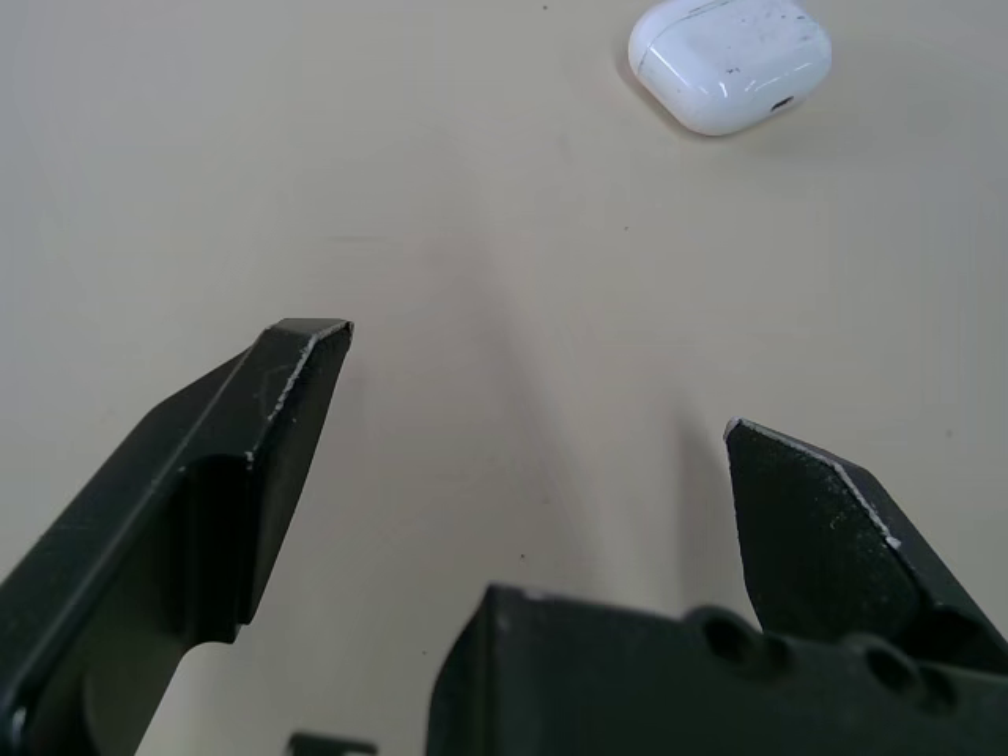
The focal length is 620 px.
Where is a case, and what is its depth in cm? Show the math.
Location: (728, 62)
Endpoints: (630, 68), (829, 68)
Size in pixels = 829 - 630 = 199 px
True size ≈ 4.7 cm
Distance = focal length × true size / size in pixels = 620 × 4.7 / 199 = 14.6 cm
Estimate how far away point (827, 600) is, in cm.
7.6
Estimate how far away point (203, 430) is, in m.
0.06
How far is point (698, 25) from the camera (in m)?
0.15
